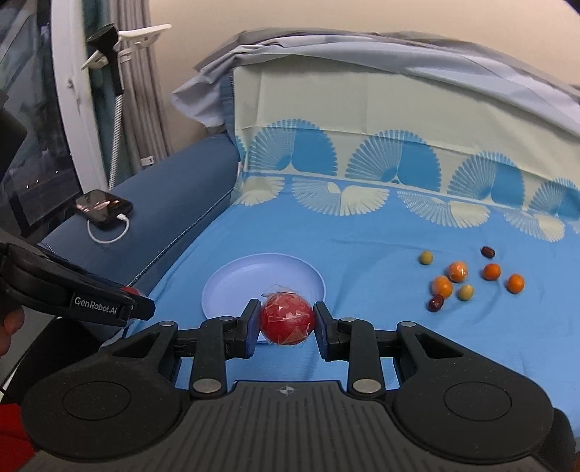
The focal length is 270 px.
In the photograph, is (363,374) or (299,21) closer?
(363,374)

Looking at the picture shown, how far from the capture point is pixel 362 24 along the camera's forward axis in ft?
2.044

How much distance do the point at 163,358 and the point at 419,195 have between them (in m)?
0.754

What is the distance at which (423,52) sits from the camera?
1.703 ft

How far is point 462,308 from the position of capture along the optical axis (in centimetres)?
37.3

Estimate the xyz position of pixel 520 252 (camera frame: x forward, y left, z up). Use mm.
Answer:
(455, -534, -20)

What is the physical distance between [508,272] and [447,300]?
0.185 meters

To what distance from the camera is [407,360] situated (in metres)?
0.072

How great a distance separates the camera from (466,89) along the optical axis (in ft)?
1.739

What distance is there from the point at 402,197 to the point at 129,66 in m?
0.984

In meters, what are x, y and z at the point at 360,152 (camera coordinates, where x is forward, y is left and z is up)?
(0.704, -0.197, 0.253)

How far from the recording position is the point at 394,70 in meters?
0.576

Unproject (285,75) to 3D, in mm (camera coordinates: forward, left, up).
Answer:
(671, 9, 481)

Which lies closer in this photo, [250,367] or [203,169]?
[250,367]

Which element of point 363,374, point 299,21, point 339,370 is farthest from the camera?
point 299,21

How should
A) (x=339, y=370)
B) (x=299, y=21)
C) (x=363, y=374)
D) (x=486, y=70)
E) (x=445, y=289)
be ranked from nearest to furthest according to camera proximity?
(x=363, y=374)
(x=339, y=370)
(x=445, y=289)
(x=486, y=70)
(x=299, y=21)

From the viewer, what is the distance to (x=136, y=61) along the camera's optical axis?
0.775 metres

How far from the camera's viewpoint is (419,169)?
0.673 m

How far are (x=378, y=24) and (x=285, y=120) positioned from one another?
455mm

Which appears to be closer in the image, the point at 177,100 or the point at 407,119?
the point at 407,119

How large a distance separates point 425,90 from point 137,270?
31.49 inches

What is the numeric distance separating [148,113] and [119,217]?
790 mm

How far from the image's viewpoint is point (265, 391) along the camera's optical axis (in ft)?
0.183
